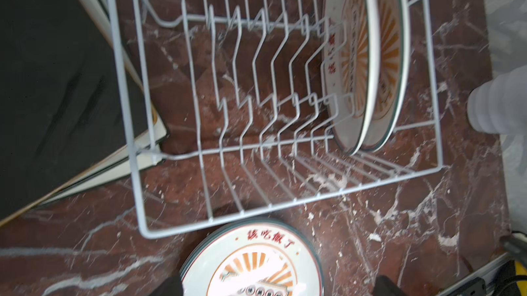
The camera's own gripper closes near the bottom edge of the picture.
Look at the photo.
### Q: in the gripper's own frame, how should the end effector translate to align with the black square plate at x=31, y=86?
left: 22 centimetres and up: 6 centimetres

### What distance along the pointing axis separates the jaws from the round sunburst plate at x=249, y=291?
13 centimetres

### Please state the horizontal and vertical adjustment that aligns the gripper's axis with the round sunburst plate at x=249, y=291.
left: 3 centimetres and down: 19 centimetres

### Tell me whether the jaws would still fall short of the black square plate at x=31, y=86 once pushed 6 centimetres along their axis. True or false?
true

